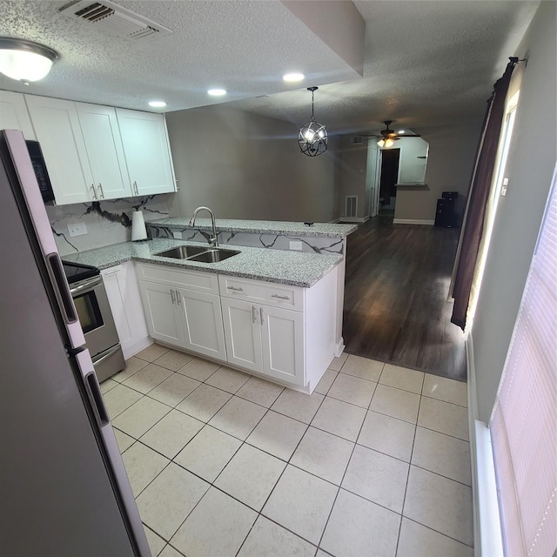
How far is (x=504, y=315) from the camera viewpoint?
1480 mm

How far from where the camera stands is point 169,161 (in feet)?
10.1

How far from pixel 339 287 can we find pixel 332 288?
16 cm

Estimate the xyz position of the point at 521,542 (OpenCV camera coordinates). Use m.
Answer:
(0.73, 0.79, 0.89)

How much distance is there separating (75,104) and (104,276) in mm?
1323

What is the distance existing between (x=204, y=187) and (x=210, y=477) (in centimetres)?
302

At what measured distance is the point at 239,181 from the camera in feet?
13.8

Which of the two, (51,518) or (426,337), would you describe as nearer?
(51,518)

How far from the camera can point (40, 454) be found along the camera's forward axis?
785 mm

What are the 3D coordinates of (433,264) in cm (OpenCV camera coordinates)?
(250, -23, 482)

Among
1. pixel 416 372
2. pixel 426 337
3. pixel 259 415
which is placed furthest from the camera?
pixel 426 337

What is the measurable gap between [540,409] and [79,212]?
3234 millimetres

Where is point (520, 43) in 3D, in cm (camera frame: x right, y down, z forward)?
(178, -172, 220)

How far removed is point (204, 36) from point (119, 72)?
74 cm

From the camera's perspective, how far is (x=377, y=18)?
72.5 inches

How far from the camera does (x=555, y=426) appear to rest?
0.76m

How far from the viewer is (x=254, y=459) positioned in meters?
1.70

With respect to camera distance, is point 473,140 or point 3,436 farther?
point 473,140

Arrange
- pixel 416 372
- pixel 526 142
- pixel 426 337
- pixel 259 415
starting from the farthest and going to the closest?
pixel 426 337, pixel 416 372, pixel 259 415, pixel 526 142

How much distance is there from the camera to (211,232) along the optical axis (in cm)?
287

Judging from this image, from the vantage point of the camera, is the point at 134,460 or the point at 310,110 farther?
the point at 310,110

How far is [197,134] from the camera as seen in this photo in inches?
137

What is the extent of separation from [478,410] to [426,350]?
91 centimetres
